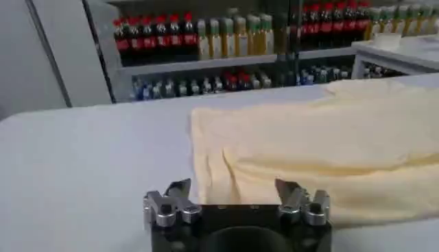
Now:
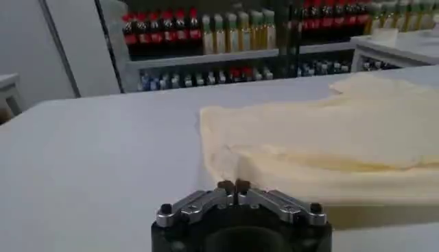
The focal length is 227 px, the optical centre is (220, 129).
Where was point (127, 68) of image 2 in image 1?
[119, 75]
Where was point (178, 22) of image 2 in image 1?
[172, 27]
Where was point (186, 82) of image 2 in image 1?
[181, 89]
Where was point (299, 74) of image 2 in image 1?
[298, 81]
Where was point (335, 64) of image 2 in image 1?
[335, 69]
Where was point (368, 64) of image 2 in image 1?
[368, 70]
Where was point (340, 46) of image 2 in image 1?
[341, 51]
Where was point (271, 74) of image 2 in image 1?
[269, 81]
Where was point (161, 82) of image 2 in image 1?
[154, 89]
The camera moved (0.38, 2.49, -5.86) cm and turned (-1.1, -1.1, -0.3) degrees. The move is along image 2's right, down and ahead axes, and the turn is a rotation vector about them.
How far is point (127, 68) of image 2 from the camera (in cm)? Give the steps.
Match in image 1: (119, 75)
Lens distortion: small
Without the rotation = (119, 75) rotated by (1.1, 1.1, 0.3) degrees = (124, 70)
Parallax in x = 124 - 127 = -3 px, too small to triangulate
Depth ~ 129.7 cm
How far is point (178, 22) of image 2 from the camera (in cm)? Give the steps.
Match in image 1: (172, 27)
Lens distortion: small
Without the rotation = (172, 27) rotated by (1.1, 1.1, 0.3) degrees = (177, 22)
Parallax in x = 177 - 178 = -1 px, too small to triangulate
Depth ~ 123.3 cm
